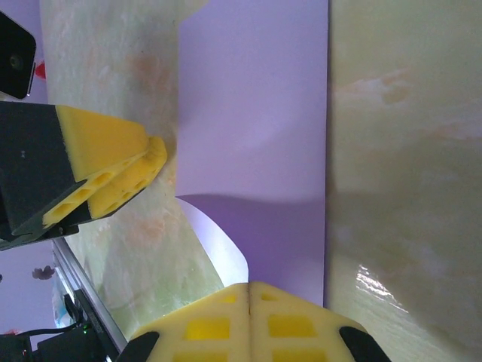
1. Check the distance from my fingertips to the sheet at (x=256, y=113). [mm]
The gap is 76mm.
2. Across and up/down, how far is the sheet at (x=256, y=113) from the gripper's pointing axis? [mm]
It's 4mm to the right and 45mm up in the gripper's frame.
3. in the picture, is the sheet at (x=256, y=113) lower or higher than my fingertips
The sheet at (x=256, y=113) is higher in the picture.
